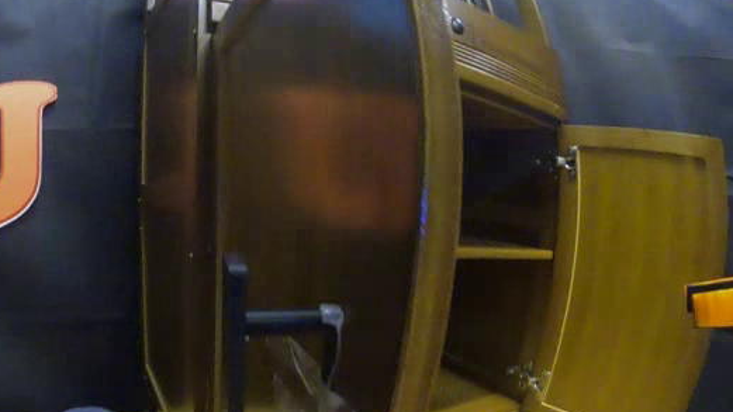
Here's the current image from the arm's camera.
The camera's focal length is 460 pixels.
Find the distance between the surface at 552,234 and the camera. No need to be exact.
65 centimetres
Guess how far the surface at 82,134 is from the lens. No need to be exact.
62 centimetres
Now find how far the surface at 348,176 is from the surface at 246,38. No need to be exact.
16 centimetres
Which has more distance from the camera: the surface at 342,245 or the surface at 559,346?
The surface at 559,346
